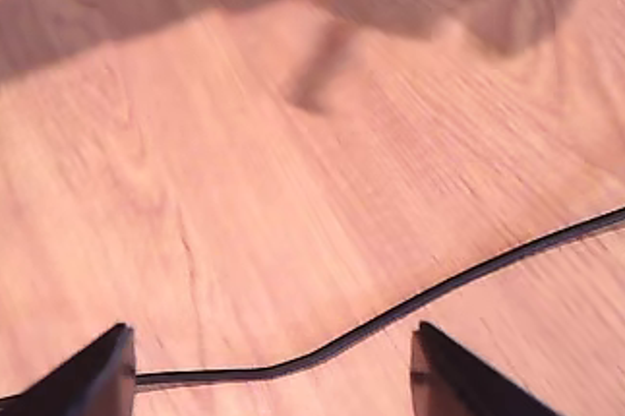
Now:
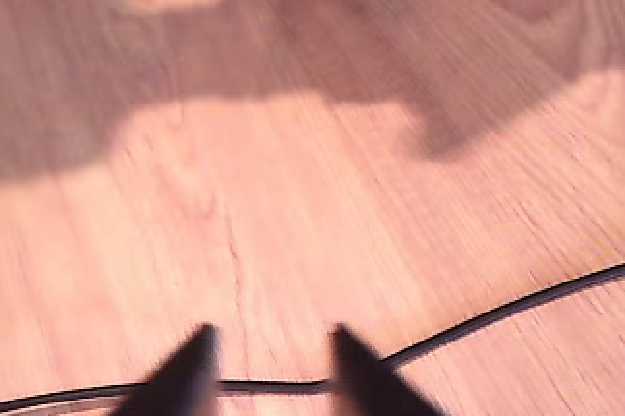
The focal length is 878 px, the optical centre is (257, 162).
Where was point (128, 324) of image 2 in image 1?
[86, 322]
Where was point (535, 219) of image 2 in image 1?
[475, 192]
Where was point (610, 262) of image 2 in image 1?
[550, 228]
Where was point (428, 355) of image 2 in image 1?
[380, 332]
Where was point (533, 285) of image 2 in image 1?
[477, 256]
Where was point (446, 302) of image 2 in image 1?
[393, 279]
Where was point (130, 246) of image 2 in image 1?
[84, 246]
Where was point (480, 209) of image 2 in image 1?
[423, 186]
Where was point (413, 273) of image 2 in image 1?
[360, 253]
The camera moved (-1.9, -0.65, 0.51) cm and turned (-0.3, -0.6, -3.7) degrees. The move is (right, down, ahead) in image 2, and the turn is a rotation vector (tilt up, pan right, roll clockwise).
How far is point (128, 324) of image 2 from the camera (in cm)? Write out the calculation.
In image 1: (86, 322)
Lens distortion: small
With the camera's turn undone = (86, 322) rotated by (0.3, 0.6, 3.7) degrees = (86, 306)
Shift in x = 86 − 128 = -42 px
Pixels from centre = 86 − 257 = -171 px
Depth = (focal length × move right − pixels from centre × move ahead) / shift = (878 × (-1.9) − (-171) × 0.51) / (-42) = (-1668.2 − (-87.21)) / (-42) = -1580.99 / (-42) = 37.6 cm
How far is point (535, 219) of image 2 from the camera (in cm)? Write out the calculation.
In image 1: (475, 192)
Lens distortion: small
With the camera's turn undone = (475, 192) rotated by (0.3, 0.6, 3.7) degrees = (482, 202)
Shift in x = 482 − 535 = -53 px
Pixels from centre = 482 − 257 = 225 px
Depth = (focal length × move right − pixels from centre × move ahead) / shift = (878 × (-1.9) − 225 × 0.51) / (-53) = (-1668.2 − 114.75) / (-53) = -1782.95 / (-53) = 33.6 cm
